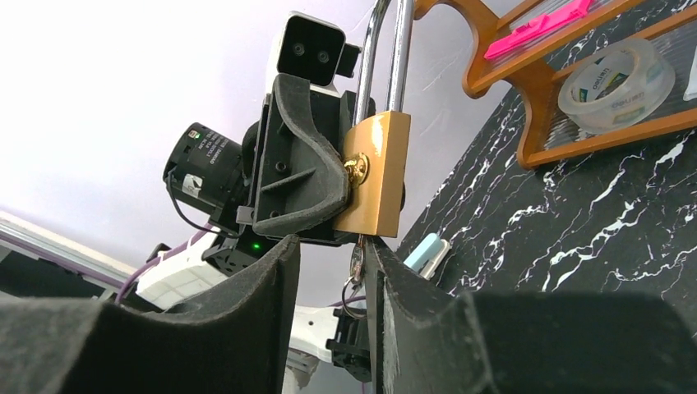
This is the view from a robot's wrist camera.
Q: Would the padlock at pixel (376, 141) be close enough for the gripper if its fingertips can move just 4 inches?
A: Yes
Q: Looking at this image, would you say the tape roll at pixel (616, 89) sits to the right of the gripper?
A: Yes
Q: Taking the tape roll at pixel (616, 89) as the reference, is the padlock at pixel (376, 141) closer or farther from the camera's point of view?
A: Closer
